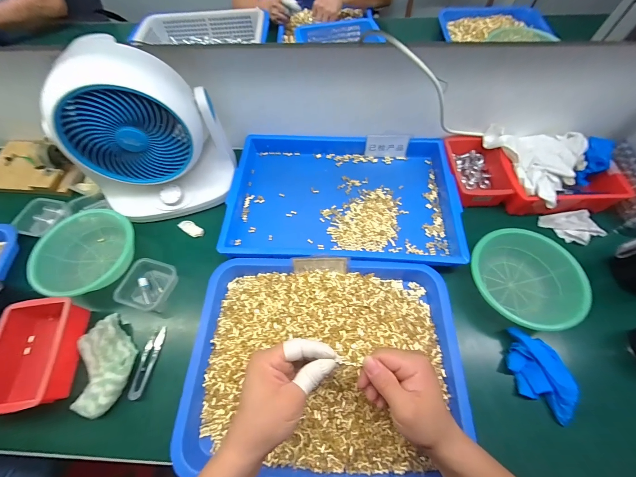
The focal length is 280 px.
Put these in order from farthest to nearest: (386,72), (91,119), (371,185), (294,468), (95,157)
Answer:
(371,185) → (386,72) → (95,157) → (91,119) → (294,468)

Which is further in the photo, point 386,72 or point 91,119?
point 386,72

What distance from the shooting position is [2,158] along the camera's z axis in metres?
0.617

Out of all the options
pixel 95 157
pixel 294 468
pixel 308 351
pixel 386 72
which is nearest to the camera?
pixel 308 351

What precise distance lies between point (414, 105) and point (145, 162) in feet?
1.543

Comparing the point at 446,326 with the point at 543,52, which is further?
the point at 543,52

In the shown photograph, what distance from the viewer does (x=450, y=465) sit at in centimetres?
27.3

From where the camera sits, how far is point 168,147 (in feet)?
1.485

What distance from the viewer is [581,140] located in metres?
0.517

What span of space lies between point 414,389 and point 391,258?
23.2 cm

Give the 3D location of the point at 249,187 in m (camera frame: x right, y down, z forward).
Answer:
(-0.144, -0.108, 0.583)

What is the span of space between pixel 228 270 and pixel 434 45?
0.799 m

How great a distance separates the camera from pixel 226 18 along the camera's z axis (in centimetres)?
74.2

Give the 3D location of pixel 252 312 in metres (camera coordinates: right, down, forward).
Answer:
(-0.104, 0.117, 0.437)

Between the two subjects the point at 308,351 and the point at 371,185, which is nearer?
the point at 308,351

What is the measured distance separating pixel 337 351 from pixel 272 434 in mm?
150

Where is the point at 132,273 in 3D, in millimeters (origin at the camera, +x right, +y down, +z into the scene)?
(-321, 60, 475)

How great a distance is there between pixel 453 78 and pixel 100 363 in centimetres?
100.0

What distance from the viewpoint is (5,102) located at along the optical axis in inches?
25.11

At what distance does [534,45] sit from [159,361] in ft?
3.239

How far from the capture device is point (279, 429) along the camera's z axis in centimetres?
27.1

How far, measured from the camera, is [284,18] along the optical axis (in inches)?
31.43

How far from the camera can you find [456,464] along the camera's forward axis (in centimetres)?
27.1
